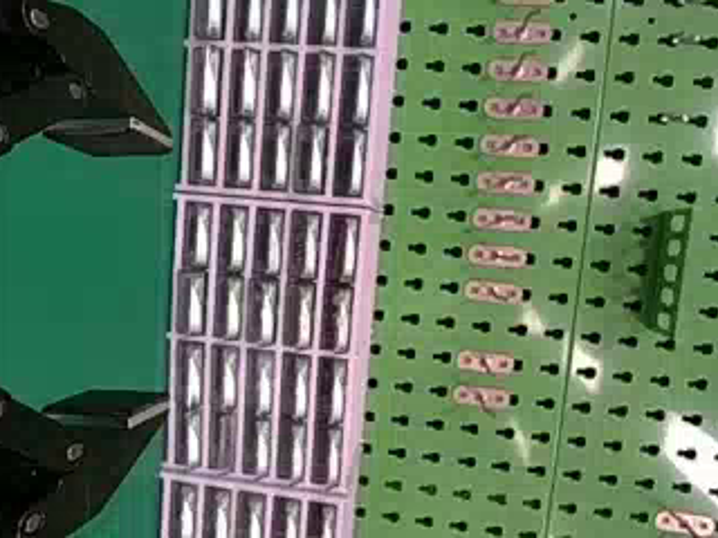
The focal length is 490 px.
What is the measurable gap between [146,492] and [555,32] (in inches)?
30.57

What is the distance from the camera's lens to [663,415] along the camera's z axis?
0.65 meters

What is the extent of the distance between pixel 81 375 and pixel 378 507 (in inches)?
17.82

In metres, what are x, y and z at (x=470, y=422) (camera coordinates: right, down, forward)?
(0.158, 0.218, 0.678)

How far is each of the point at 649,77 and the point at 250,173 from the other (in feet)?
1.72

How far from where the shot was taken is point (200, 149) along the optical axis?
1.801 feet

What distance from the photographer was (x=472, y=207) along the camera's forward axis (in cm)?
65.9

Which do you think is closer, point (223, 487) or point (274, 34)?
point (274, 34)

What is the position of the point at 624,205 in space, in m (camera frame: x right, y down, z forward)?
(0.355, -0.085, 0.628)

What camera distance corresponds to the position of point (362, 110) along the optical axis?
0.52 meters

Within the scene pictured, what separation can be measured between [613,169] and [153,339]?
0.61 m

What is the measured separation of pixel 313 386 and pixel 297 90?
0.33 meters

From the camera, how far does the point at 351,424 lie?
1.900 ft

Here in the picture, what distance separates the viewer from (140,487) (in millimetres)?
557

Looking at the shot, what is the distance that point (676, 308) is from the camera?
55.9cm

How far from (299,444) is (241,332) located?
0.476ft

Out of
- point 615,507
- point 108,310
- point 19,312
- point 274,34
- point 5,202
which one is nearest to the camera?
point 5,202

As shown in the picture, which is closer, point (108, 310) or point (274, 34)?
point (108, 310)

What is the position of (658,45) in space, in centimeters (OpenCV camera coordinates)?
(38.9, -29.0, 60.8)

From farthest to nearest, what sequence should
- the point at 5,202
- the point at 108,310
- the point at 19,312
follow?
the point at 108,310, the point at 19,312, the point at 5,202

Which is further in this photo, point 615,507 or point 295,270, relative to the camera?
point 615,507

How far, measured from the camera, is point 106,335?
493 mm

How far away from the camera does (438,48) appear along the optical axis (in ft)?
2.13
